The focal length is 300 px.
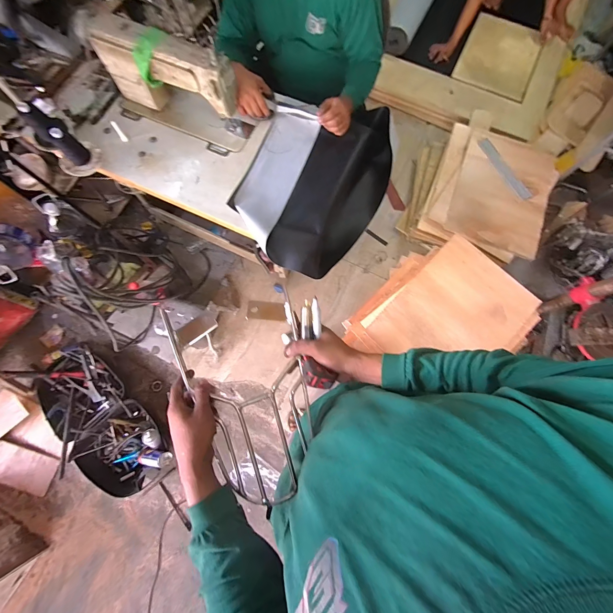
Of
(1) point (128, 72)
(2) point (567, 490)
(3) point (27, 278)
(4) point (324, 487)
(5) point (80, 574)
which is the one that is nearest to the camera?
(2) point (567, 490)

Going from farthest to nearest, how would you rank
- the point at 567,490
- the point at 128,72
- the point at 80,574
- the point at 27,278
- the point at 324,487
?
the point at 27,278, the point at 80,574, the point at 128,72, the point at 324,487, the point at 567,490

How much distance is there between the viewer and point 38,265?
1455 mm

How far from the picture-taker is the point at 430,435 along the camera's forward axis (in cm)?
24.6

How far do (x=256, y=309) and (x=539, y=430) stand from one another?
0.461m

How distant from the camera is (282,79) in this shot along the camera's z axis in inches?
46.25

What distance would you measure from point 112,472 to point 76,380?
49.0 centimetres

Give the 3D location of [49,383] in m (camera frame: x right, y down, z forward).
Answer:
(-1.247, 0.374, 1.444)

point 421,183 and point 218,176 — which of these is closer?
point 218,176

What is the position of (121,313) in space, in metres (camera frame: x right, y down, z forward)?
(-0.963, 0.039, 1.550)

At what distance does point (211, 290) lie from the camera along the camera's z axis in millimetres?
1679

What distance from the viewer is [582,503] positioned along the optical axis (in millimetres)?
165

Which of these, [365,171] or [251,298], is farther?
[251,298]

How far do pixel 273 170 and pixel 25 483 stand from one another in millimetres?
1878

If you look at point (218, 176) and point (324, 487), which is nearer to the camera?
point (324, 487)

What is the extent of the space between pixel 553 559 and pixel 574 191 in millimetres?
2312

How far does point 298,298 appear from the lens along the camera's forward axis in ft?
5.203

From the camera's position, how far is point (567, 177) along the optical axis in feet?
5.683

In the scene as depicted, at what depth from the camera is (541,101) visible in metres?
1.814

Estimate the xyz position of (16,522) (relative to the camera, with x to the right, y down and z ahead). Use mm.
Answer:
(-1343, 1002, 1380)

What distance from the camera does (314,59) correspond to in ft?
3.569

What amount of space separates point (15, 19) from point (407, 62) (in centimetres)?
189.0

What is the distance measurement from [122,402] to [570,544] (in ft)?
5.459
